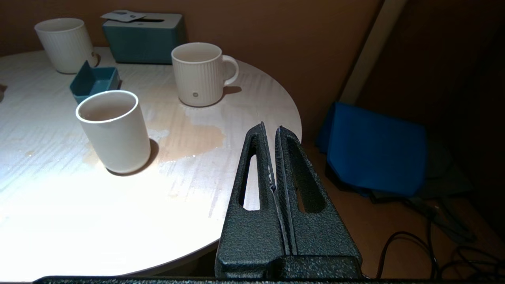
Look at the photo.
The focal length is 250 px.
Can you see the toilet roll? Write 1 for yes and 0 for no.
0
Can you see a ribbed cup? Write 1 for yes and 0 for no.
1
